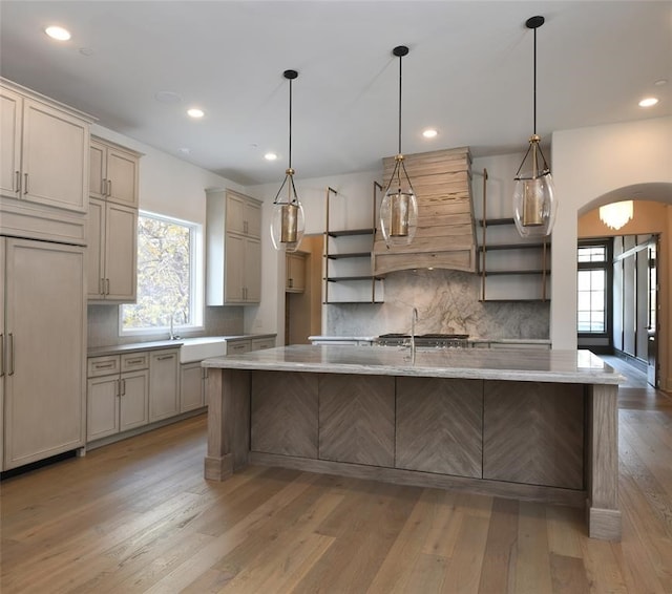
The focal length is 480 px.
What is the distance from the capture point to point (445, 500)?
2926mm

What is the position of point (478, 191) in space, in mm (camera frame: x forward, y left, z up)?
(5859, -1742, 1292)

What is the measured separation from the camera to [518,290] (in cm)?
568

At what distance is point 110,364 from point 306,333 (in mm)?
4418

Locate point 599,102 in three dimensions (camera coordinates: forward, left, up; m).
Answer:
(4.29, -2.36, 1.75)

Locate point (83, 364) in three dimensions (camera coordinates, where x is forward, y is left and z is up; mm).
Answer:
(3818, 2015, -541)

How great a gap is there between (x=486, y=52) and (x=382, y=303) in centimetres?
346

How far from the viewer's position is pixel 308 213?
6.84 metres

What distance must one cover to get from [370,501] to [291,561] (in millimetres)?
813

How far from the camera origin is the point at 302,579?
2070 millimetres

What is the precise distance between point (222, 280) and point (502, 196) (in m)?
3.60

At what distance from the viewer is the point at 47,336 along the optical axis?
11.5 feet

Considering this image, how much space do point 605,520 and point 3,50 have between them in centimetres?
483

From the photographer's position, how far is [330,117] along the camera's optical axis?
4.61 m

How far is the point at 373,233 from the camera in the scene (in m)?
6.19

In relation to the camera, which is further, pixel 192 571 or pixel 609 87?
pixel 609 87

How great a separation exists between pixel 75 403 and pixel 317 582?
2613mm

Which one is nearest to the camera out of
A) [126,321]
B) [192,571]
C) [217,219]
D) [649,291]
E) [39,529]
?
[192,571]

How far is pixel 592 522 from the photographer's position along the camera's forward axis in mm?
2463

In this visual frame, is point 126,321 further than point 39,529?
Yes

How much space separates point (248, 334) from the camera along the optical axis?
692 centimetres

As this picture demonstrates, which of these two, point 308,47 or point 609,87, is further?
point 609,87

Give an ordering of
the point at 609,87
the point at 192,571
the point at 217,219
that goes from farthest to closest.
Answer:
1. the point at 217,219
2. the point at 609,87
3. the point at 192,571
